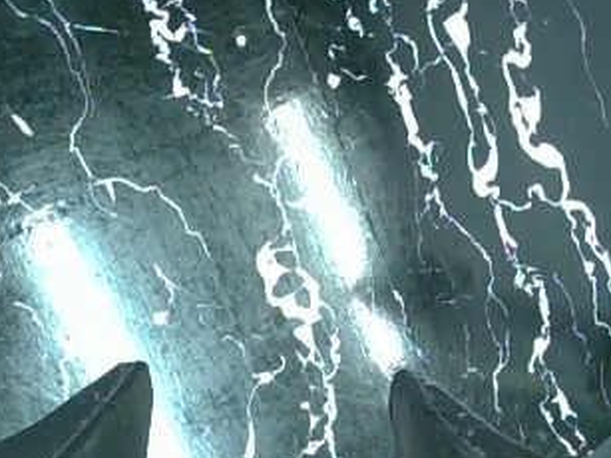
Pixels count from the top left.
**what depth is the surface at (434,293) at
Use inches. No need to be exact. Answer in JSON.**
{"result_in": 16}

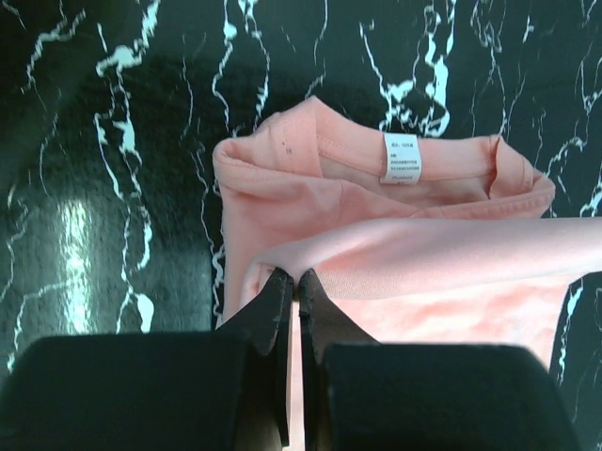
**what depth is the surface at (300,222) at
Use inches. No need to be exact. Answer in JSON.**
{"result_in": 8}

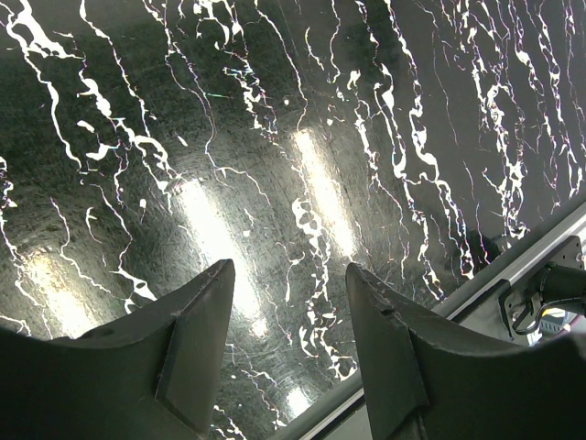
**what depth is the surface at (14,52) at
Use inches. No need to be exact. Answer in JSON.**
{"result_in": 9}

